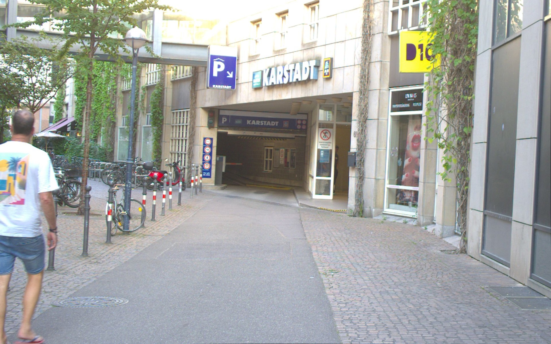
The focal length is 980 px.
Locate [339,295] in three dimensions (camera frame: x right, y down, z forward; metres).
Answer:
(0.73, 1.40, 10.83)

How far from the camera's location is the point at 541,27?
11.7 meters

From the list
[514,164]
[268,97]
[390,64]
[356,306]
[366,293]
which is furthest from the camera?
[268,97]

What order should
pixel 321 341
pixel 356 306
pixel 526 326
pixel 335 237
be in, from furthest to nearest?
pixel 335 237
pixel 356 306
pixel 526 326
pixel 321 341

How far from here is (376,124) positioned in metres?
25.2

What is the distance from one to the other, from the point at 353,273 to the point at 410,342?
4607mm

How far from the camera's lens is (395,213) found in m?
24.6

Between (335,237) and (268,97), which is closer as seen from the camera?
(335,237)

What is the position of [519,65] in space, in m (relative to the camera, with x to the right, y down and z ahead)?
(3.30, -1.38, 13.19)

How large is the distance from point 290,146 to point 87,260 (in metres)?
30.4

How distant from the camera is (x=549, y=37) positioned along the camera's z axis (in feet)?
37.2

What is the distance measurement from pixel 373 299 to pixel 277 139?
30.0 m

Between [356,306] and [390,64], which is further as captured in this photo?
[390,64]

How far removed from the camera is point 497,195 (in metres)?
14.2

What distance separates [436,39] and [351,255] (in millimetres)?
5731

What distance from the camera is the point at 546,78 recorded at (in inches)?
450

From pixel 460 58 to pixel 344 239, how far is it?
13.8 feet

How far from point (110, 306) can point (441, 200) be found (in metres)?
13.1

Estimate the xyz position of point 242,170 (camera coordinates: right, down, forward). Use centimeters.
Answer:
(-161, 10, 5058)

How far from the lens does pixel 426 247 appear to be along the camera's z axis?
17320mm

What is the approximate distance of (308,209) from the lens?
28.0 meters

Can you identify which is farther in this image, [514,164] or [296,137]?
[296,137]

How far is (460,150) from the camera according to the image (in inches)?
632
